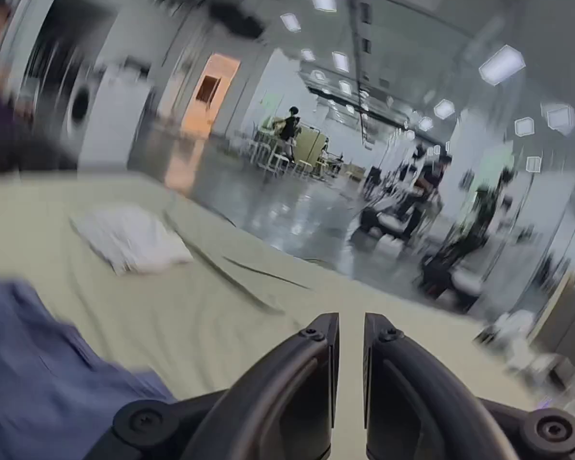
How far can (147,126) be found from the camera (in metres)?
4.714

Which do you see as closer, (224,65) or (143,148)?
(143,148)

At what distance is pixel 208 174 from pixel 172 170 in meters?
0.576

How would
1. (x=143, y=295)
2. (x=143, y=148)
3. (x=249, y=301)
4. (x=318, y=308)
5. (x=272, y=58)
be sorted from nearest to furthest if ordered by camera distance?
(x=143, y=295) < (x=249, y=301) < (x=318, y=308) < (x=143, y=148) < (x=272, y=58)

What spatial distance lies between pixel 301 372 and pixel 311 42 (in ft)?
24.483

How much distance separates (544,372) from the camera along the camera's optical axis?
528 mm

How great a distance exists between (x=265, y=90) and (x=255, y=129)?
1.032 metres

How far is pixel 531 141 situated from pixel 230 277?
7.204 m

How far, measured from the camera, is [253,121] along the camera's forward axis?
6.424 metres

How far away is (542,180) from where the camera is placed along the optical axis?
2.212 meters

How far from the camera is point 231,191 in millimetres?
3246

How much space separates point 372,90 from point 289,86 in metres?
2.137

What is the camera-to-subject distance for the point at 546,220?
1.954 meters

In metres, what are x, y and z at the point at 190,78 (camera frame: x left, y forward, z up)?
(2.708, 6.194, 3.749)

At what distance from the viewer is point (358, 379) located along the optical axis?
1.614 feet

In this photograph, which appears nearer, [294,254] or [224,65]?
[294,254]

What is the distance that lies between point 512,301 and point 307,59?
6.681m

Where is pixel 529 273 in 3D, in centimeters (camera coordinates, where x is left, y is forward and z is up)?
(-242.0, 201.4, -53.5)

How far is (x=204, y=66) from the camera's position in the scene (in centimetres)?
610.1

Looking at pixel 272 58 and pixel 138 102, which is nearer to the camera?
pixel 138 102

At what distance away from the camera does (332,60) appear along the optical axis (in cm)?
594.5

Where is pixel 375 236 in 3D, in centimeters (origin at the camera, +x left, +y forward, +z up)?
(-125.2, 379.7, -11.2)

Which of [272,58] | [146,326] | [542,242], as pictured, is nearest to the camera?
[146,326]
